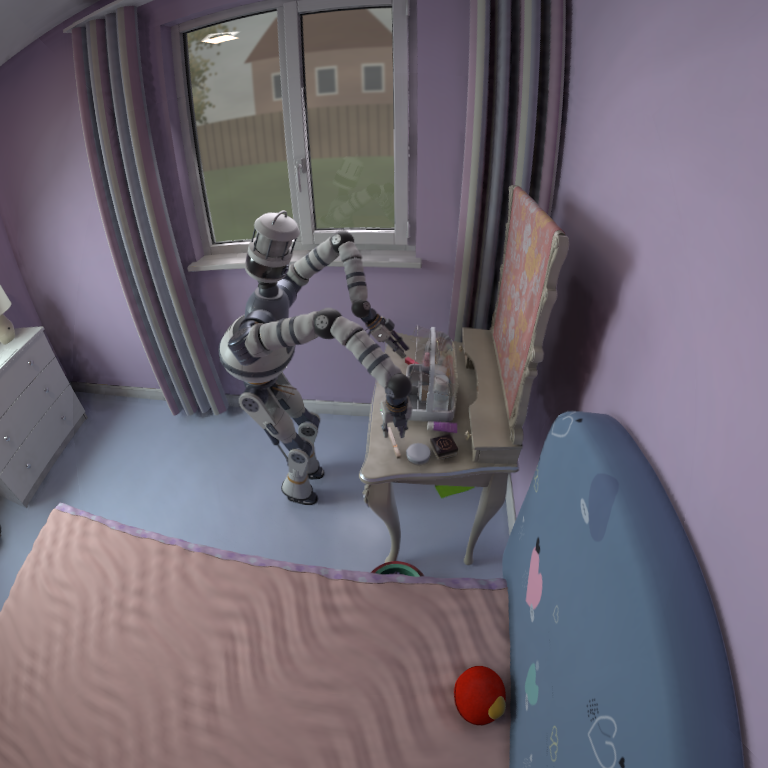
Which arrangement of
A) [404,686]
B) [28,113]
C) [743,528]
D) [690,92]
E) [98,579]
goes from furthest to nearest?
[28,113] > [98,579] > [404,686] > [690,92] > [743,528]

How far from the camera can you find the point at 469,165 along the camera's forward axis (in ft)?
4.32

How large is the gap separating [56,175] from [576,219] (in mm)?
2656

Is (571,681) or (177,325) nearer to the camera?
(571,681)

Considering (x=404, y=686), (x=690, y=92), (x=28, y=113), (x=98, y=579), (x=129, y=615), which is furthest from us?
(x=28, y=113)

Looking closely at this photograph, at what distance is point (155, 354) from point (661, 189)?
96.31 inches

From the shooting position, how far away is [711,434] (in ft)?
1.64

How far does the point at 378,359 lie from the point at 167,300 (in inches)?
58.19

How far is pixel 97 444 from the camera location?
2.23 meters

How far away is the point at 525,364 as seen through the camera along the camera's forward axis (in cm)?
102.4

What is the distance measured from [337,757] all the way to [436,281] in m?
1.92

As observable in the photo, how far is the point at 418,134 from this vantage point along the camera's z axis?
4.589 ft

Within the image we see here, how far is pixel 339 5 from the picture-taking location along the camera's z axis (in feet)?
3.56

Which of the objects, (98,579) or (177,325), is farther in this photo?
(177,325)

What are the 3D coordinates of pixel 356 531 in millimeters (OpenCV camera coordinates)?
(-133, 714, 1828)

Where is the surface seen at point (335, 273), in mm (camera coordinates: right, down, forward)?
(-235, -534, 1859)

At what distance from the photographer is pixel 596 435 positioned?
2.505ft

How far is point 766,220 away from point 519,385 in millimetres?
801

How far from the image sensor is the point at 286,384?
5.657ft

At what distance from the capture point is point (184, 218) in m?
1.71

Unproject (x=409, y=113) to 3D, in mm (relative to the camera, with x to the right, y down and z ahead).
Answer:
(108, -1146, 1409)

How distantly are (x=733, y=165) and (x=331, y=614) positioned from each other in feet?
4.96

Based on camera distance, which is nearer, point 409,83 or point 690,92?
point 690,92
